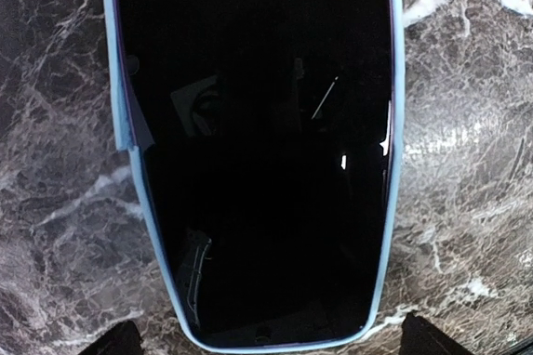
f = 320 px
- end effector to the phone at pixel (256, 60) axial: 0.8 in
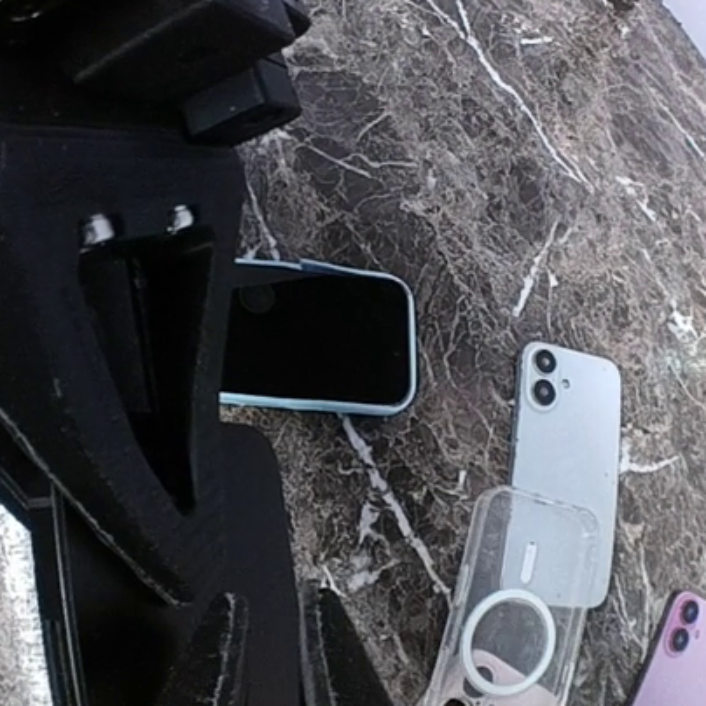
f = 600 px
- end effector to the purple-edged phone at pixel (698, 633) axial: 3.5 in
